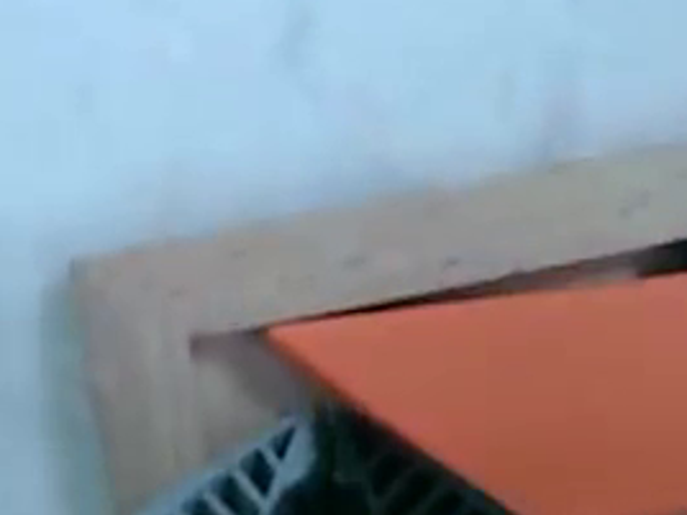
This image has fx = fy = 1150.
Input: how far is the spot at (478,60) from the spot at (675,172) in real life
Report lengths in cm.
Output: approx. 2.5 cm
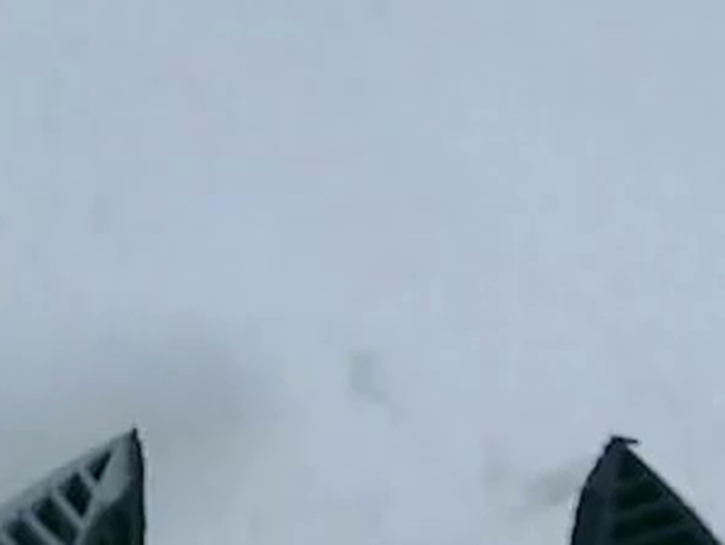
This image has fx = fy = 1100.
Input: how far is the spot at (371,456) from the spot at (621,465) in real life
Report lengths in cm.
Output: approx. 5.4 cm
